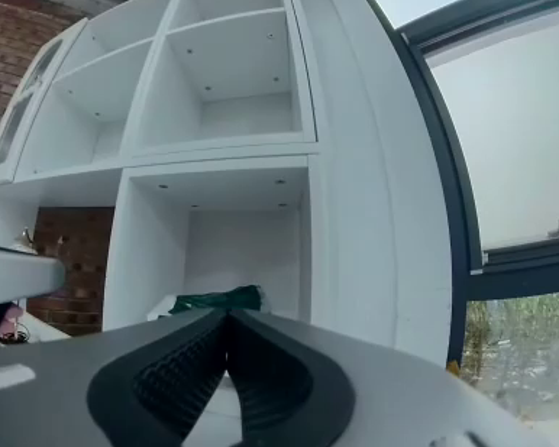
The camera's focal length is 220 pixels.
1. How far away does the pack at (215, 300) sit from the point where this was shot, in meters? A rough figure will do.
0.29 meters
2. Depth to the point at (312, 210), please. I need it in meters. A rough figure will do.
0.24 meters
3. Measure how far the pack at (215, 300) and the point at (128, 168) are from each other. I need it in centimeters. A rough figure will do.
23 centimeters
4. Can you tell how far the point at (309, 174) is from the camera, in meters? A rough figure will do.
0.25 meters
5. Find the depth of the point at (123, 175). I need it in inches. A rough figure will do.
10 inches
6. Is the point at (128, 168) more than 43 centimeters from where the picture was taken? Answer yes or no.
No
